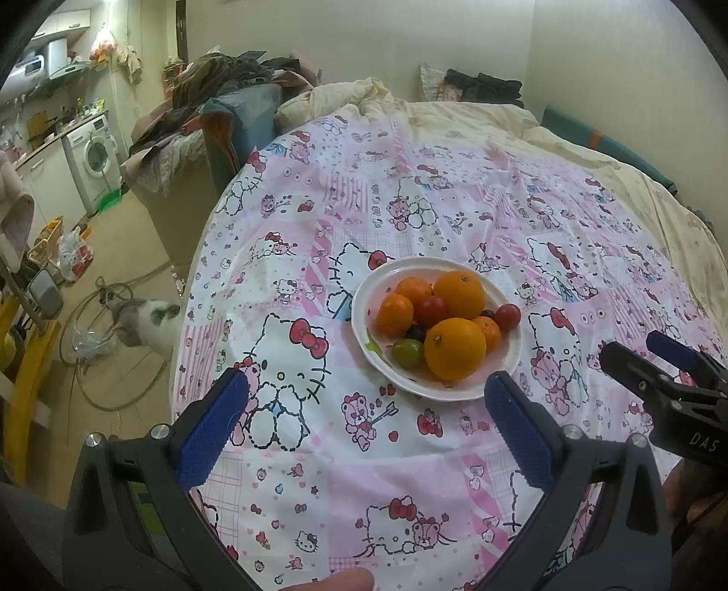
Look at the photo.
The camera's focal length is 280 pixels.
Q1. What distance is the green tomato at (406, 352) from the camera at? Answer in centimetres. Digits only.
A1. 27.1

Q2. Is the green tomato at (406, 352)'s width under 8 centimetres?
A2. Yes

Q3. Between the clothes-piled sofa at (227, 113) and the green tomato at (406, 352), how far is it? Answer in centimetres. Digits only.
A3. 44.2

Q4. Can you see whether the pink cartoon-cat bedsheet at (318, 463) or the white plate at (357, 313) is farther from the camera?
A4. white plate

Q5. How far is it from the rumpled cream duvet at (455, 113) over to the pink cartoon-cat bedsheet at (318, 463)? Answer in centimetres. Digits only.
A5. 138.3

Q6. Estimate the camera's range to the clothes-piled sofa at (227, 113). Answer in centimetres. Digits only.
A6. 34.5

